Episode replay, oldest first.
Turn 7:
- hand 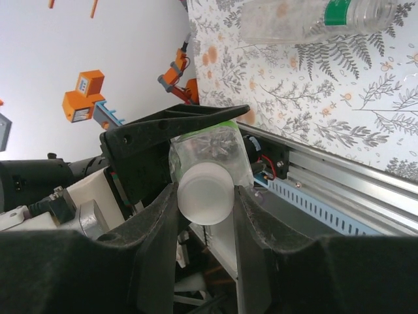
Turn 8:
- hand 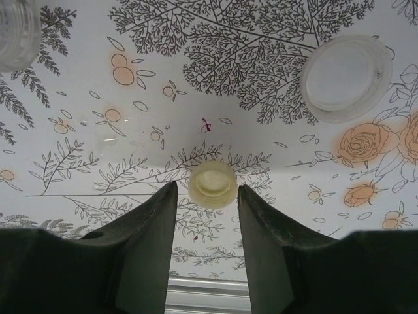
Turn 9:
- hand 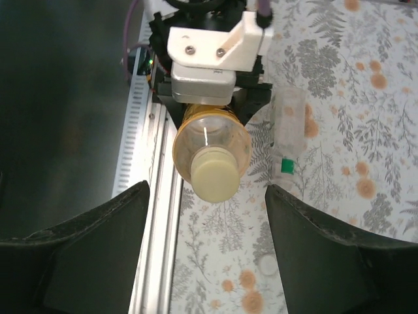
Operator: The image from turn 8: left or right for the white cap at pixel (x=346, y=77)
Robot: right
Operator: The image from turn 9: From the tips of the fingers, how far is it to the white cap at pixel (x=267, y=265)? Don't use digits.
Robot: forty centimetres
